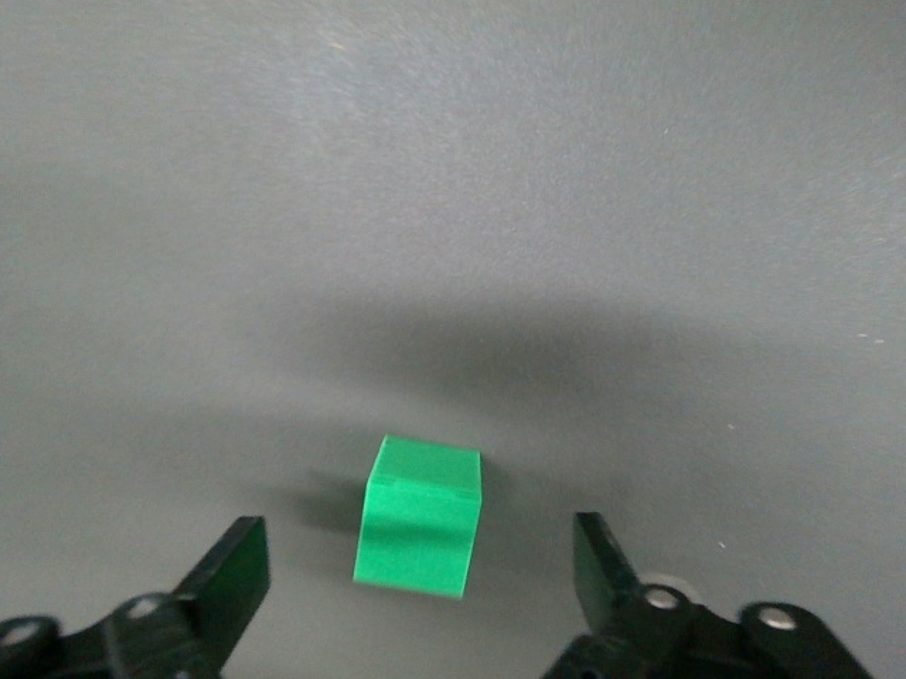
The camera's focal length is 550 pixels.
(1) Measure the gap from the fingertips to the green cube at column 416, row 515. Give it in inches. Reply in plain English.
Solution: The green cube at column 416, row 515 sits 0.5 inches from the gripper's fingertips.
